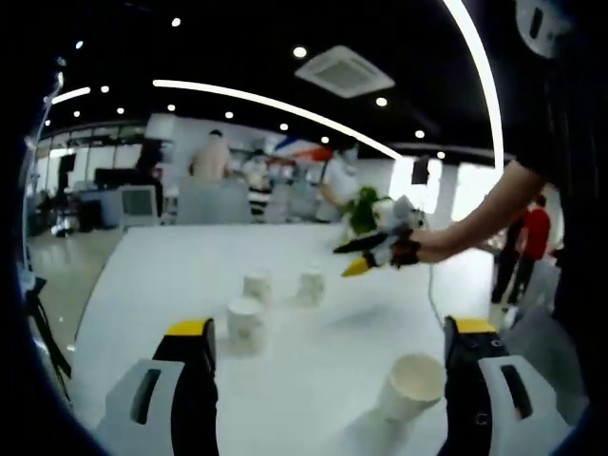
What's the depth to the green plant at [361, 209]?
=> 2.8 ft
Checking: how far is the spot at [313, 297] from my camera right now?
=> 1.4 ft
Tell me: the spot at [490, 271] or the spot at [387, 96], which is nearer the camera?
=> the spot at [490, 271]
